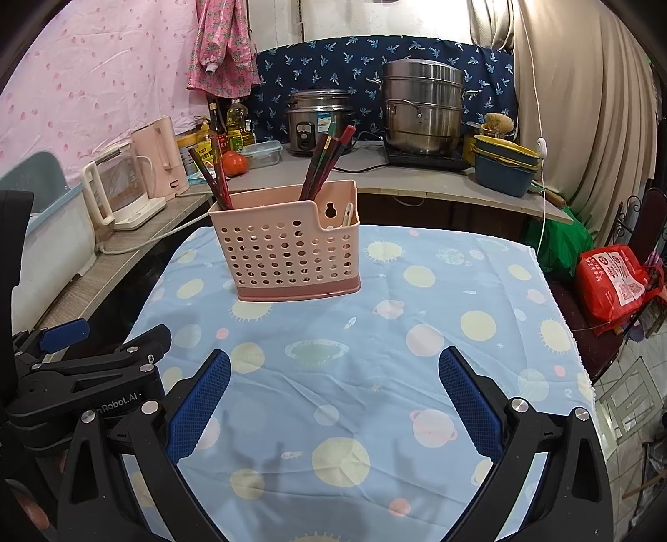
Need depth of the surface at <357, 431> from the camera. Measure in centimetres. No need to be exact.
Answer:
About 22 cm from the camera.
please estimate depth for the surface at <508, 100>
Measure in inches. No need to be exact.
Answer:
It's about 27 in away.
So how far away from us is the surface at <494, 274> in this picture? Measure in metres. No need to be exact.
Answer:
0.38 m.
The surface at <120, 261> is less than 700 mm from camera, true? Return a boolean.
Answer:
true
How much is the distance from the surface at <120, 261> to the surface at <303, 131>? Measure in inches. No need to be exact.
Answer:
It's about 28 in.
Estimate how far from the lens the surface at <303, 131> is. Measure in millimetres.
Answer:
Around 808 mm.
